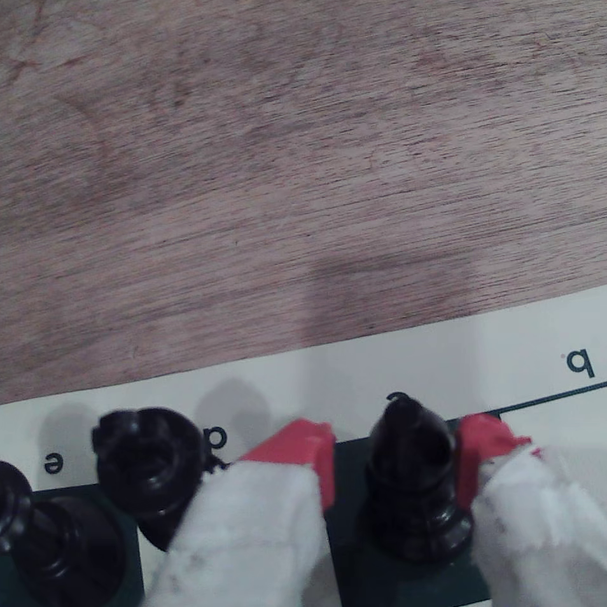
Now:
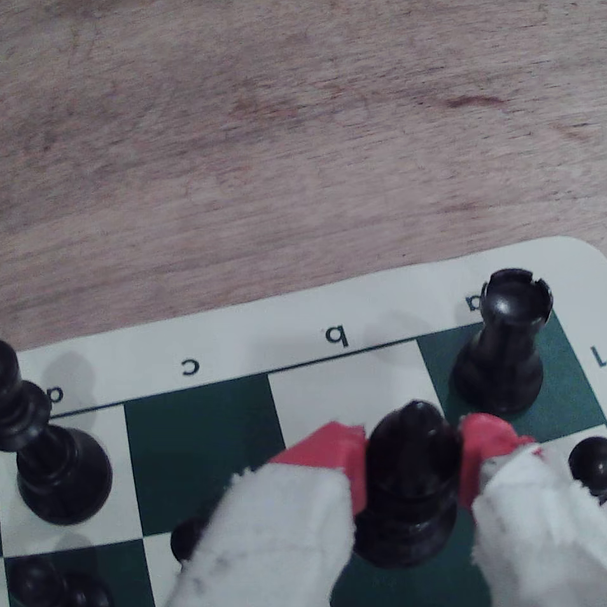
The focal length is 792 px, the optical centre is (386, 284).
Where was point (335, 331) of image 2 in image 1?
[578, 356]
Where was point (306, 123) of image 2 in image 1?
[509, 86]
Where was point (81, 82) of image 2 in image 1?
[215, 23]
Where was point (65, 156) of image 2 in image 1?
[203, 114]
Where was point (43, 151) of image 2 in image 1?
[174, 107]
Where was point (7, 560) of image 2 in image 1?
out of view
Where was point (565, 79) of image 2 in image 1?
out of view
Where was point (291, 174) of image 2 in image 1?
[500, 148]
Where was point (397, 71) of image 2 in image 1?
[601, 29]
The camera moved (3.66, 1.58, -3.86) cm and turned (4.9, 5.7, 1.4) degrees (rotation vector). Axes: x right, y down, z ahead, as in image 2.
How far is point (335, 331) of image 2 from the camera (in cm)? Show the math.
Match in image 1: (578, 356)
Lens distortion: small
Corrected for the turn = (578, 356) rotated by (-4.9, -5.7, -1.4) degrees = (500, 419)
Shift in x = 500 − 335 = 165 px
Pixels from centre = 500 − 386 = 114 px
Depth = (focal length × move right − pixels from centre × move ahead) / shift = (792 × 3.66 − 114 × (-3.86)) / 165 = (2898.72 − (-440.04)) / 165 = 3338.76 / 165 = 20.2 cm
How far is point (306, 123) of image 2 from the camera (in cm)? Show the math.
Match in image 1: (509, 86)
Lens distortion: too large to triangulate
Depth by eye ≈ 24.9 cm
